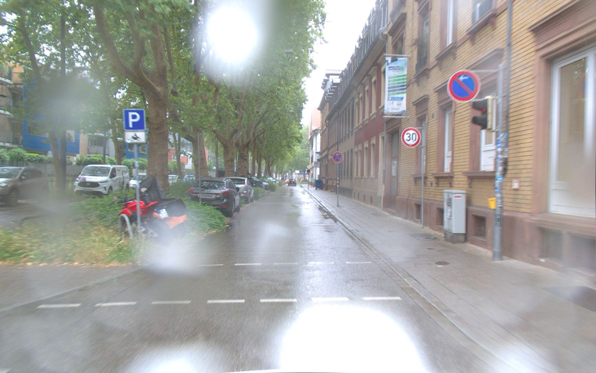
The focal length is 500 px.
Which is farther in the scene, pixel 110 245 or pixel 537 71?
pixel 110 245

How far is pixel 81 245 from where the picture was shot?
32.4 ft

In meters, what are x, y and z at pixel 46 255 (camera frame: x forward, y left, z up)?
(9.50, 4.85, -1.31)

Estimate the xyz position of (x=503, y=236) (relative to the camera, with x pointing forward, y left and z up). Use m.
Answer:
(10.10, -4.03, -1.01)

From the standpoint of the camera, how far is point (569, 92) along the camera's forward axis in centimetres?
1021

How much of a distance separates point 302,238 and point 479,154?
4.93 meters

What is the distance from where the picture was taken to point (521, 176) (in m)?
9.46

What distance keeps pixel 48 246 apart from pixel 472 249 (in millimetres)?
8869

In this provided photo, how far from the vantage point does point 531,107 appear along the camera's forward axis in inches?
361

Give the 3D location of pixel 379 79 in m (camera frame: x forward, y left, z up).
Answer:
(25.89, -3.95, 5.14)

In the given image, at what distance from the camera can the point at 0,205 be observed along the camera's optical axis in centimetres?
602

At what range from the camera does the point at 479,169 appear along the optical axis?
11995 millimetres

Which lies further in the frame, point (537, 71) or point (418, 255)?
point (418, 255)

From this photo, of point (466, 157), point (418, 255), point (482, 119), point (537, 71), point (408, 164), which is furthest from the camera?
point (408, 164)

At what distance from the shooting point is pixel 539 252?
854 centimetres

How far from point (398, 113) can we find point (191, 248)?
394 inches

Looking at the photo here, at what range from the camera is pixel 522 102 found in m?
9.44

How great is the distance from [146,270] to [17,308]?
3.24m

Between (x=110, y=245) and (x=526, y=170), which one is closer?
(x=526, y=170)

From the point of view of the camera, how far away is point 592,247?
7358 mm

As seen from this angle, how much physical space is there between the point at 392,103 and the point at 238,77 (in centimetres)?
2578

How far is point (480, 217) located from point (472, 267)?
9.04 feet

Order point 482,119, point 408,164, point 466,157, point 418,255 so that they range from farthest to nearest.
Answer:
point 408,164 > point 466,157 > point 418,255 > point 482,119
